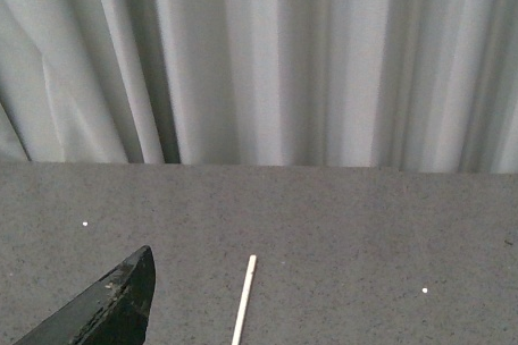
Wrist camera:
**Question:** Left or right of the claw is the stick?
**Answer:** Left

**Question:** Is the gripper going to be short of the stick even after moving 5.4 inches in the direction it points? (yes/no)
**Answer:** Yes

